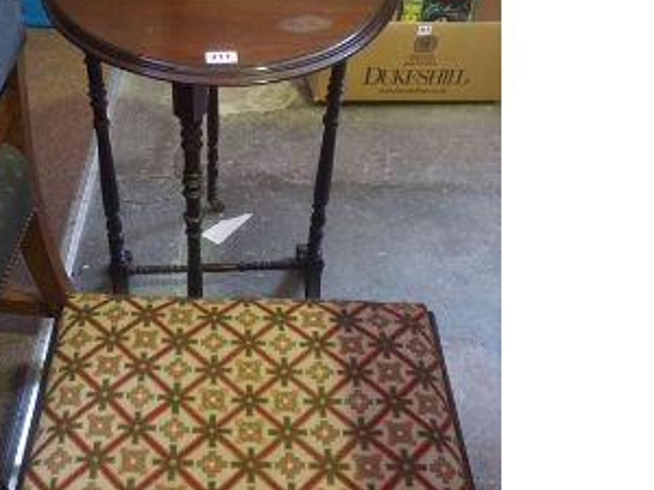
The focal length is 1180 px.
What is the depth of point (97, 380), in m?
1.551
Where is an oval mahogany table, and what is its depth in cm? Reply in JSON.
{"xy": [219, 22], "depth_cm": 160.7}
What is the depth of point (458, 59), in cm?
261.4
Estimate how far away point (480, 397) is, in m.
2.080
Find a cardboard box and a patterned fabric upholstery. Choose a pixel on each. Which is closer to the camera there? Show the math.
Cardboard box: pixel (428, 59), depth ~ 261.0 cm
Patterned fabric upholstery: pixel (247, 438), depth ~ 150.1 cm
Comparison: 150.1 < 261.0
Closer to the camera: patterned fabric upholstery
